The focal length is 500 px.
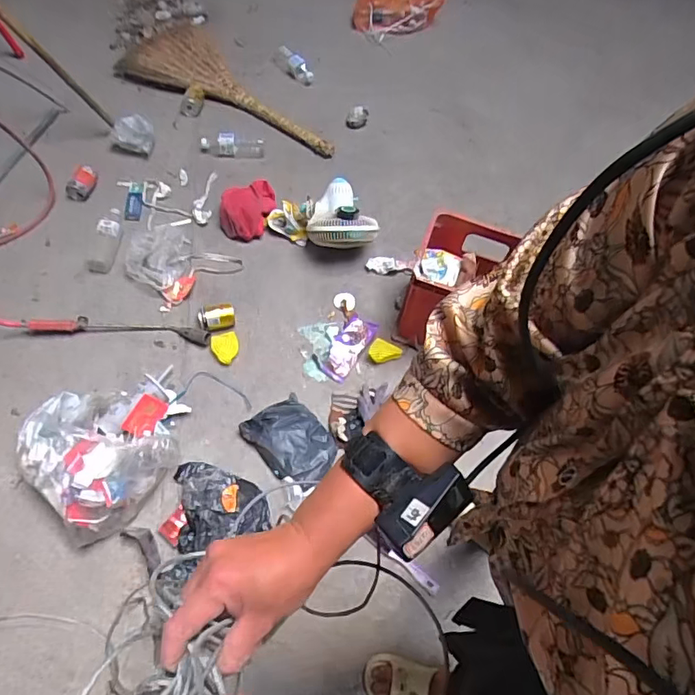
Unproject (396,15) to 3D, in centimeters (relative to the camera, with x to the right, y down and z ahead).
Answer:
(22.4, -150.2, 223.8)

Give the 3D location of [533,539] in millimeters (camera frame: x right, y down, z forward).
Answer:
(107, 111, 287)

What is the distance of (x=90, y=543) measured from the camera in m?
1.039

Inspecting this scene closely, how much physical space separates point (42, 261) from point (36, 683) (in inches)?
38.15

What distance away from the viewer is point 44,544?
1.037m

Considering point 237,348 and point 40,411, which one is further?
point 237,348

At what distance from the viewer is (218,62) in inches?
66.22

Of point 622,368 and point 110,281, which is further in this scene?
point 110,281

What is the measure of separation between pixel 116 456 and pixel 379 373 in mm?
655

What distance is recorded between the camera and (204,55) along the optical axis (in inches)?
65.79

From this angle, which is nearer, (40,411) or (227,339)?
(40,411)

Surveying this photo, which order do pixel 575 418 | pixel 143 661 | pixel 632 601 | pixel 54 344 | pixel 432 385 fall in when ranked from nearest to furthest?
1. pixel 632 601
2. pixel 575 418
3. pixel 432 385
4. pixel 143 661
5. pixel 54 344

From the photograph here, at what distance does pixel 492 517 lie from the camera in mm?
542

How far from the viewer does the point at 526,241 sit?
12.33 inches

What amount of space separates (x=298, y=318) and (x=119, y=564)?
0.722 m

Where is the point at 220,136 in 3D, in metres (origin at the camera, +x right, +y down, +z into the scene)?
(-0.401, -0.667, 1.567)

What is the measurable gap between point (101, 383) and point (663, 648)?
49.83 inches

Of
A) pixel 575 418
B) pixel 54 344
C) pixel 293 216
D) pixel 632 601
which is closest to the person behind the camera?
pixel 632 601

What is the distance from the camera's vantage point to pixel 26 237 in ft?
4.393

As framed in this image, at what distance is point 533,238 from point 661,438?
0.160m

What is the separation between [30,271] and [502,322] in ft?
4.532

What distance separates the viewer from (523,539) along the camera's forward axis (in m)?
0.294

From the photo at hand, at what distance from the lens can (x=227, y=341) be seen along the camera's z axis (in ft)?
4.256
